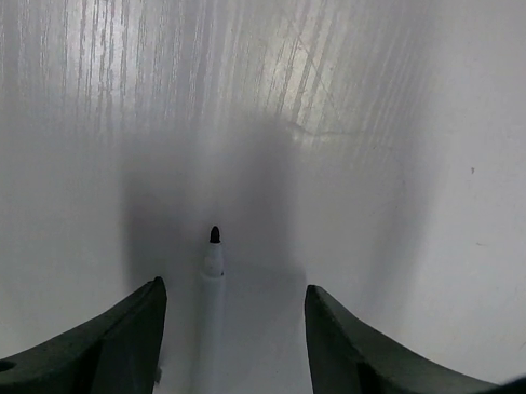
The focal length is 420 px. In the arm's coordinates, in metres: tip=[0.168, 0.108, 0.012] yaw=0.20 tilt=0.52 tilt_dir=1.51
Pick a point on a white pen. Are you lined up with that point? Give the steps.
White pen: at (212, 277)
Going straight down, the gripper lands at: (233, 283)
Error right in the picture: about -0.008 m
Error up in the picture: about 0.003 m
Picture right, in the arm's axes = (cos(yaw), sin(yaw)) = (cos(0.20), sin(0.20)) = (0.980, 0.199)
Picture up, in the arm's axes = (-sin(yaw), cos(yaw)) = (-0.199, 0.980)
Move = error right * picture right + error up * picture up = -0.008 * (0.980, 0.199) + 0.003 * (-0.199, 0.980) = (-0.008, 0.001) m
Target = tip + move = (0.168, 0.108) + (-0.008, 0.001) = (0.160, 0.109) m
Length of the move = sqrt((-0.008)^2 + 0.001^2) = 0.008 m
Lined up (within 0.02 m)? 0.008 < 0.02, so yes
